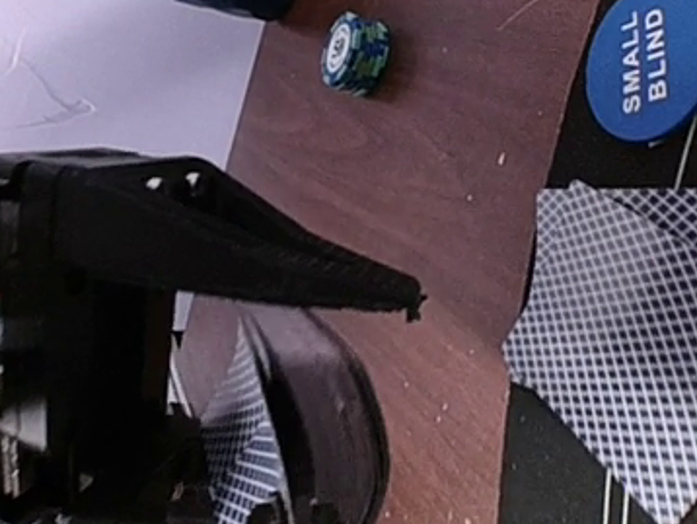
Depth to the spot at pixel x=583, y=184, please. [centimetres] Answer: 18.6
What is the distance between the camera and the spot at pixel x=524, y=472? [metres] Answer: 0.198
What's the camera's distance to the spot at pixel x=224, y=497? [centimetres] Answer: 15.6
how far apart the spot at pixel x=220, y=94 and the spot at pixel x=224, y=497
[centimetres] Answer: 51.3
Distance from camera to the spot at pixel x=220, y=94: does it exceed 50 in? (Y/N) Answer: N.
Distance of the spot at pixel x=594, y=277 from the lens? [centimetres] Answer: 18.2
